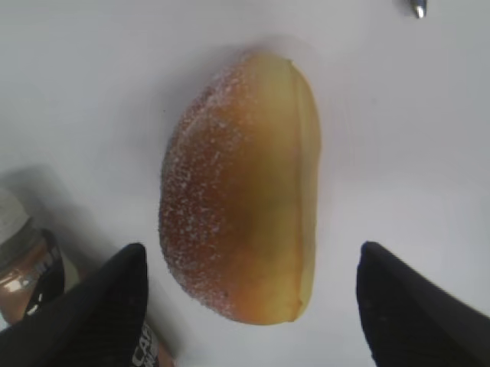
* **the coffee bottle located at 31,283 side relative to gripper (left/right):** Left
* **the bread located at 241,187 side-to-side offset from the gripper axis:** Left 0.4 centimeters
* **gripper approach offset of the coffee bottle located at 31,283:** 4.1 centimeters
